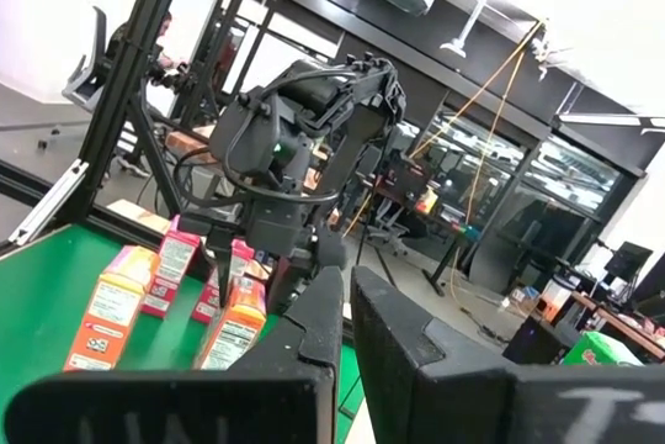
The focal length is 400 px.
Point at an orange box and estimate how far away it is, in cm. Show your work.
Pixel: (127, 276)
Endpoints: (88, 302), (134, 321)
Size in pixels = sqrt((134 - 88)^2 + (321 - 302)^2) = 50 px
Physical size: about 4.3 cm
Distance from the camera = focal length * physical size / size in pixels = 400 * 4.3 / 50 = 34.4 cm
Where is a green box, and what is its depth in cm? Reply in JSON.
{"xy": [597, 350], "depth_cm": 33.8}
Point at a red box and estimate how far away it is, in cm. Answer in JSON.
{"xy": [179, 246], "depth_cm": 50.1}
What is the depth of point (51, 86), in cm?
346.7
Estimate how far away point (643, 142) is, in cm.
425.2
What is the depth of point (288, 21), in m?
3.935
